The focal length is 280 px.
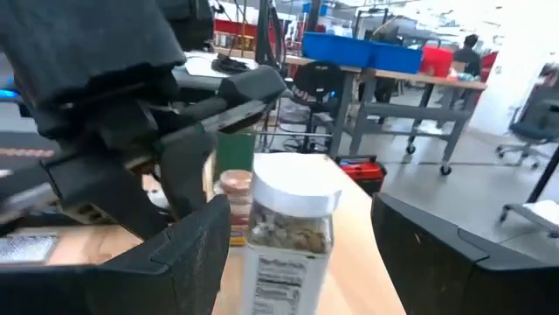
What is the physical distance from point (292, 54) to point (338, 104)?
62.3 centimetres

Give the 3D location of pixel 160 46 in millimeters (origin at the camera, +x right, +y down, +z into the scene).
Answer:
(-41, -39, 99)

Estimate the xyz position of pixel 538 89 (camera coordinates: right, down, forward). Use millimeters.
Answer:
(3562, -932, 3854)

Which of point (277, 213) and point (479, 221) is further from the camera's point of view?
point (479, 221)

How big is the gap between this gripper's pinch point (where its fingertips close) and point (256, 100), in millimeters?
76

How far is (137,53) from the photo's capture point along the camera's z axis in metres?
0.095

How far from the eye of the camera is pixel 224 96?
16.0 centimetres

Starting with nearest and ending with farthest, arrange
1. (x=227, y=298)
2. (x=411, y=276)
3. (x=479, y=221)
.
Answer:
1. (x=411, y=276)
2. (x=227, y=298)
3. (x=479, y=221)

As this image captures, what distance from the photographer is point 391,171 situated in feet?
9.819

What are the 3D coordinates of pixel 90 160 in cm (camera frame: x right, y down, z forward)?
(-8.2, 0.1, 12.4)

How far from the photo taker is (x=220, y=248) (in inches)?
3.48

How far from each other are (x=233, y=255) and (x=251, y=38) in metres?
2.114

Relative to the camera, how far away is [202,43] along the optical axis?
0.130m

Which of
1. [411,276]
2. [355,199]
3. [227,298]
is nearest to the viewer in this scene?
[411,276]

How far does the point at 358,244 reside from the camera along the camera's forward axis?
0.265 meters

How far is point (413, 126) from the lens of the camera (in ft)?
10.494

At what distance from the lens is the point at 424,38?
13.254 ft

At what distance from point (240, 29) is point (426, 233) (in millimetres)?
2265

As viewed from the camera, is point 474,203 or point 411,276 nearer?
point 411,276

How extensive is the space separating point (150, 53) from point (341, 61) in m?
2.430

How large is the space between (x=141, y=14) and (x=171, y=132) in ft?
0.208

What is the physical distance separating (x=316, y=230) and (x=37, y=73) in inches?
4.58

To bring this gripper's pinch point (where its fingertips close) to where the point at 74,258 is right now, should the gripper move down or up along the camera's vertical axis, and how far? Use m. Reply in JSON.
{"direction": "down", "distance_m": 0.119}

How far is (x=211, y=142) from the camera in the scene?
15.0 centimetres

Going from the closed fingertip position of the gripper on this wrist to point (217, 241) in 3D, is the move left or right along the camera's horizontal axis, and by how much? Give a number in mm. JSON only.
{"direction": "left", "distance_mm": 28}

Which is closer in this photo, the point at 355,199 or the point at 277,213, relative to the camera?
the point at 277,213

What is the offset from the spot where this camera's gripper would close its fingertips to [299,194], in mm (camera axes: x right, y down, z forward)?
(-1, -3, 13)
